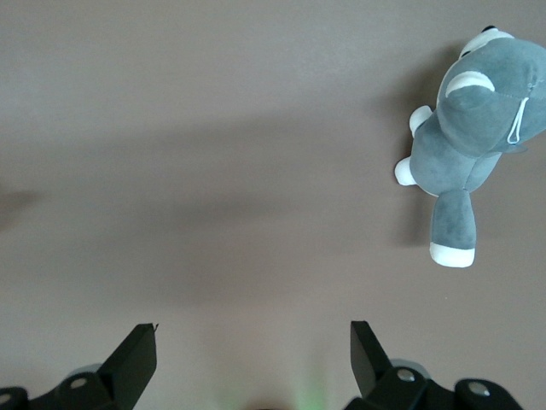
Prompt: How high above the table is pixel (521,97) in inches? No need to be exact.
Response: 6

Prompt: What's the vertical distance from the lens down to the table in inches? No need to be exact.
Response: 19

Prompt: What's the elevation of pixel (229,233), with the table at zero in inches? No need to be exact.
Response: 0

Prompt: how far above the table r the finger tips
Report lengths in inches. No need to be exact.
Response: 13

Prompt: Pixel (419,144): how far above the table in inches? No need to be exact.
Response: 2

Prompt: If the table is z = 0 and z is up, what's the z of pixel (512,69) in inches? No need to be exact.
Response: 6

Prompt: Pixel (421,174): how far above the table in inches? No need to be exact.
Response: 2

